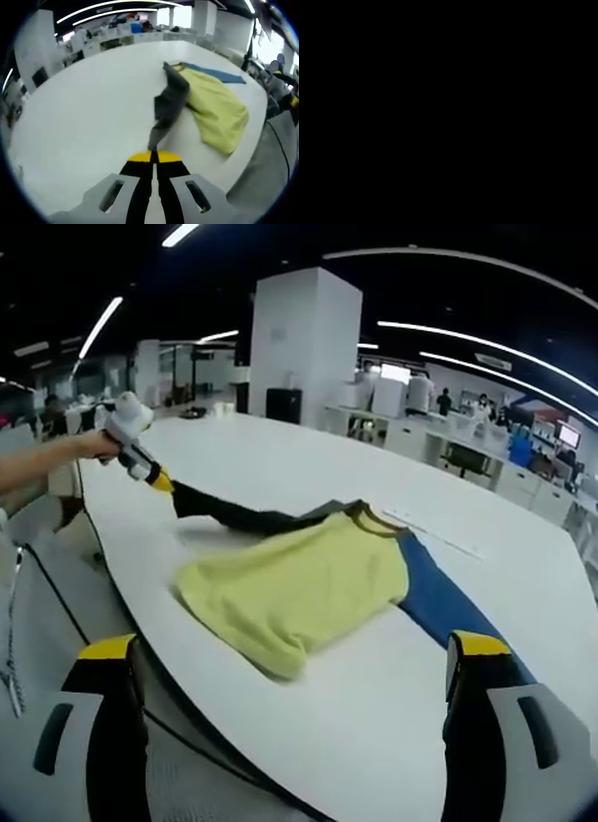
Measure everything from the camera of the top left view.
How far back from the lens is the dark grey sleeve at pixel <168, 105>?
It's 26.8 cm away.
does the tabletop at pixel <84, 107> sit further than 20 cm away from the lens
Yes
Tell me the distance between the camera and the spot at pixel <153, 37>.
About 193.3 cm from the camera.
